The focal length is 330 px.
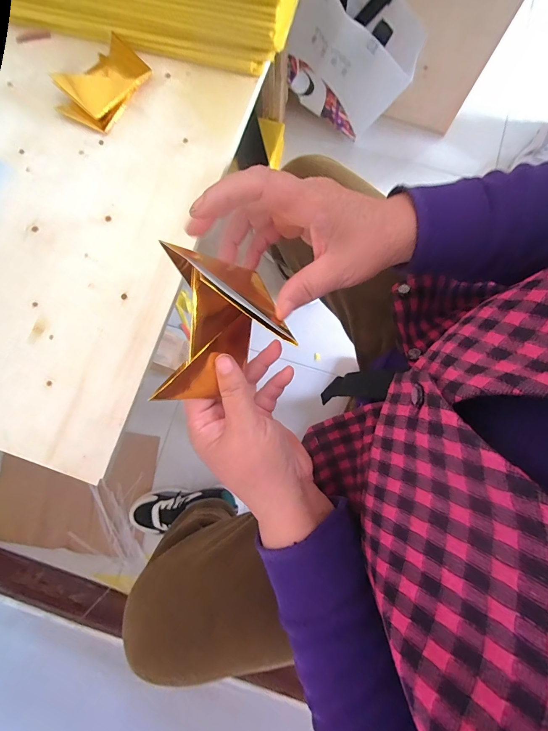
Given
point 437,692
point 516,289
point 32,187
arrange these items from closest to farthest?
point 437,692, point 516,289, point 32,187

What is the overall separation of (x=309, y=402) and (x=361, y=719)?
597 millimetres

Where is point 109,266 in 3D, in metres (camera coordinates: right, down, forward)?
(-0.201, -0.122, 0.407)

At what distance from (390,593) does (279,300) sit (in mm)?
181

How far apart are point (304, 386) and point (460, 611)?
654 mm

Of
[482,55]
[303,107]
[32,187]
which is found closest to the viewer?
[32,187]

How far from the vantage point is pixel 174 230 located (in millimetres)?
415

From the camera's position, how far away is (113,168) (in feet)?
1.407

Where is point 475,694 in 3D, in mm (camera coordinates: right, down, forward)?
(81, 133, 135)

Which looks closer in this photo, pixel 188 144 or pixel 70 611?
pixel 188 144

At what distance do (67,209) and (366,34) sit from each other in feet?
2.146

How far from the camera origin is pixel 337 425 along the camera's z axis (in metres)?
0.338

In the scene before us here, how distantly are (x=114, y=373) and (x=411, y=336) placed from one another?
0.328 m

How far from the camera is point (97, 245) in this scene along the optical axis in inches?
16.24

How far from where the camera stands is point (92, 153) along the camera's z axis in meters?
0.432

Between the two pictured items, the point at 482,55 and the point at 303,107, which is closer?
the point at 482,55

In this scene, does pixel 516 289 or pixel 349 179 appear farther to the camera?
pixel 349 179

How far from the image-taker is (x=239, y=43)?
0.415m

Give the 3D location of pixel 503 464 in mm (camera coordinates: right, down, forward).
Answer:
(101, 43, 147)

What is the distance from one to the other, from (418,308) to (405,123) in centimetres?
85.6

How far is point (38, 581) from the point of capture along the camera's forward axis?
0.694m

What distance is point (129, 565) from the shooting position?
28.73 inches

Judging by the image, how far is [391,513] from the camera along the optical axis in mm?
205
